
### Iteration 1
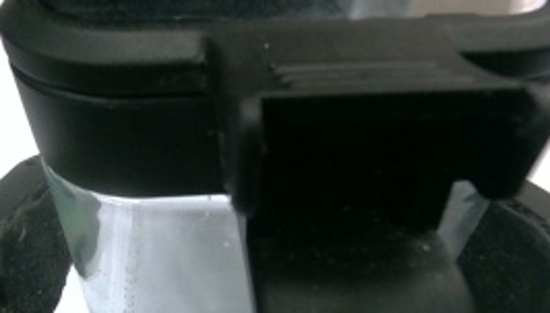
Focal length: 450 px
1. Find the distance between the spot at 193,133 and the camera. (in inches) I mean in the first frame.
2.1 inches.

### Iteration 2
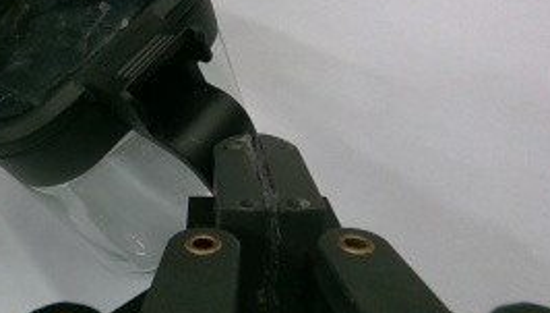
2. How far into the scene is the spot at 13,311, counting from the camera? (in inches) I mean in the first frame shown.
2.6 inches.

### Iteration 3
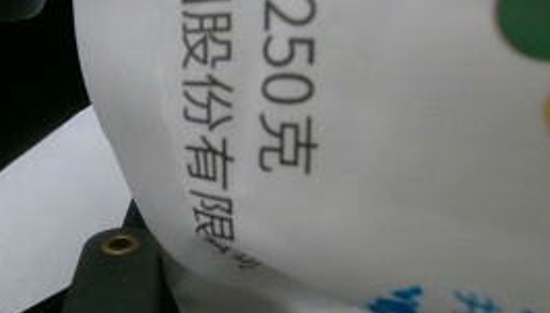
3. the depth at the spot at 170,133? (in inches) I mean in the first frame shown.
2.1 inches.
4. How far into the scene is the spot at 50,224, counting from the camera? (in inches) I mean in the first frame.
3.0 inches.
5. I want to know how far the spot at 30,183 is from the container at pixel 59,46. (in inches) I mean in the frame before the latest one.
1.4 inches.
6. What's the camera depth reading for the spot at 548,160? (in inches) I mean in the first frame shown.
7.3 inches.
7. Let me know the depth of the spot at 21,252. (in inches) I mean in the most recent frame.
11.2 inches.
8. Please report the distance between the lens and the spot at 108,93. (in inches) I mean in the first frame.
2.0 inches.
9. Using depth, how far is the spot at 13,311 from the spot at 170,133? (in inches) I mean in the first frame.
1.6 inches.
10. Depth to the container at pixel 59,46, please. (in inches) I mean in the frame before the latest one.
4.1 inches.
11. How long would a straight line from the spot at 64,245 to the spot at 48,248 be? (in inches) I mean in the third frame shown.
0.6 inches.
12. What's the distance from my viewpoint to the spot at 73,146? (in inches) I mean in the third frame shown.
14.1 inches.
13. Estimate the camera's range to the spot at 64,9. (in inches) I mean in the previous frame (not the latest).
4.4 inches.
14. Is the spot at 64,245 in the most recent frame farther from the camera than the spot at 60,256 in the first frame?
Yes.
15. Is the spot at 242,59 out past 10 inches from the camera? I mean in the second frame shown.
No.
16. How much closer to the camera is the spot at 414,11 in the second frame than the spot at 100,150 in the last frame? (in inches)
4.9 inches.
